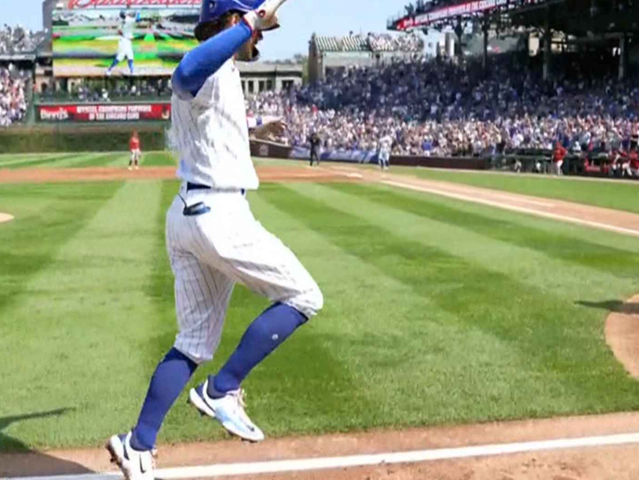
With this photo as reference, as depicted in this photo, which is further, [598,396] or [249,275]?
[598,396]

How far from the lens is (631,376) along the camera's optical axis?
566 cm

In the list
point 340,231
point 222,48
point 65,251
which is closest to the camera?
point 222,48

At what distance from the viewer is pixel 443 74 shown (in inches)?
2108

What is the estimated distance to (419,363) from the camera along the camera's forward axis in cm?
596

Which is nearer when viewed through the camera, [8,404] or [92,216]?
[8,404]

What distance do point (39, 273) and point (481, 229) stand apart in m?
6.82

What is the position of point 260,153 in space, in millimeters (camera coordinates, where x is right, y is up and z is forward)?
(-3428, 5071, 50933)

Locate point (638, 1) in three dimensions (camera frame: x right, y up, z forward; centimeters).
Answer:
(1506, 1125, 4133)

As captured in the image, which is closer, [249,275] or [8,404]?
[249,275]

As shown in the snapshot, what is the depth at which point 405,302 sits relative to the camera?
312 inches

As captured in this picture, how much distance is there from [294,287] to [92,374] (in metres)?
2.47

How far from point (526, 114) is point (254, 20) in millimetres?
40369

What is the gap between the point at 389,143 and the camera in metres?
42.8

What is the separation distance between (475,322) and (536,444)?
8.62 ft

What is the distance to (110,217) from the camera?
1548 cm

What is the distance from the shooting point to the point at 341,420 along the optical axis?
4839 millimetres

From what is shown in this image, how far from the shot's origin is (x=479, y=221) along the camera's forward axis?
47.9 ft

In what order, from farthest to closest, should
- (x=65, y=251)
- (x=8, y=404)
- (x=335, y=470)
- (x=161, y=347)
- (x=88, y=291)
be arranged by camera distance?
1. (x=65, y=251)
2. (x=88, y=291)
3. (x=161, y=347)
4. (x=8, y=404)
5. (x=335, y=470)

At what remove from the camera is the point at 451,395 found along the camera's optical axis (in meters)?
5.27

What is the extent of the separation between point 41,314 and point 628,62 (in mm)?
41817

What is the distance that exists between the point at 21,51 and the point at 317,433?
8006cm

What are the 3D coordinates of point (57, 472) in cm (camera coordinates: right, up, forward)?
(-127, -113, 422)
